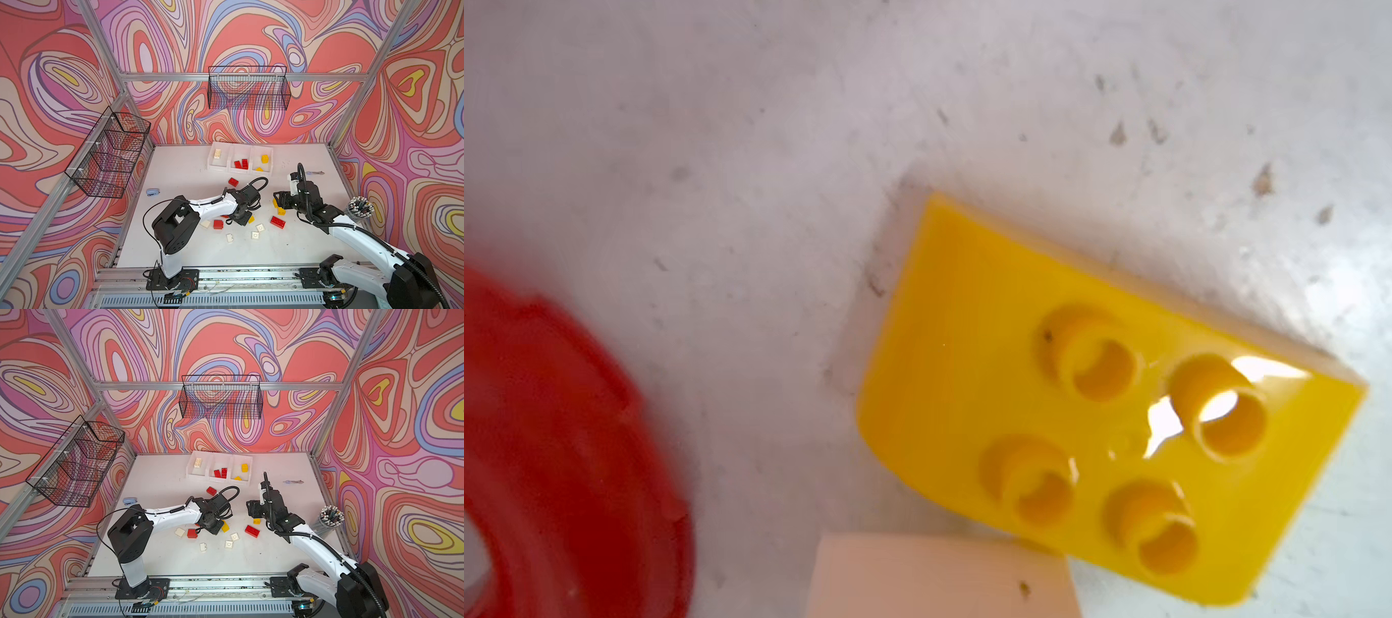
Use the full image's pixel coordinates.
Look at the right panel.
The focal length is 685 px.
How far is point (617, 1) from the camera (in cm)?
8.7
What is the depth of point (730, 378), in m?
0.100
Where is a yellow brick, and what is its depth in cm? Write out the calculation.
Position in the image: (1088, 406)
Edge pixels: (880, 326), (1306, 502)
Size in the image = √((1306 - 880)² + (502 - 326)²) = 461 px
Physical size ≈ 5.6 cm
Depth = focal length · physical size / size in the image = 685 · 5.6 / 461 = 8.3 cm
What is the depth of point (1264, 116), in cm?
8.7
